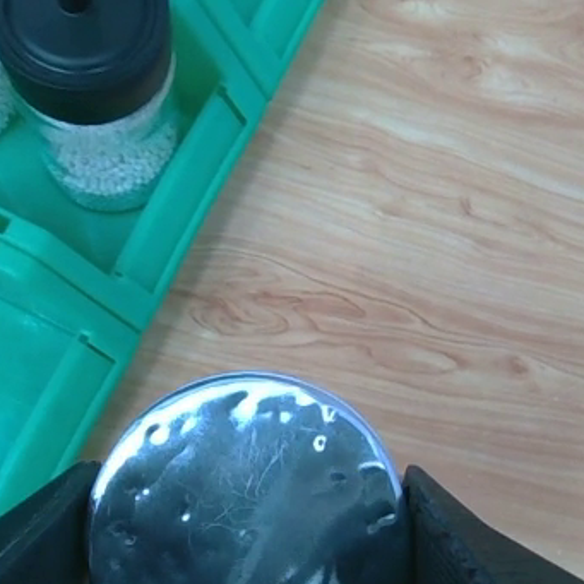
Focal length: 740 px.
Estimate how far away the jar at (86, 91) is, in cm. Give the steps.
Actual size: about 5.4 cm
Endpoints: (21, 100), (173, 81)
Size in the image = sqrt((173 - 21)^2 + (100 - 81)^2) = 153 px
Distance = focal length * actual size / size in the image = 740 * 5.4 / 153 = 26.1 cm
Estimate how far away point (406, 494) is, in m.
0.13
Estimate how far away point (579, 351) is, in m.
0.37
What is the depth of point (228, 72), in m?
0.31
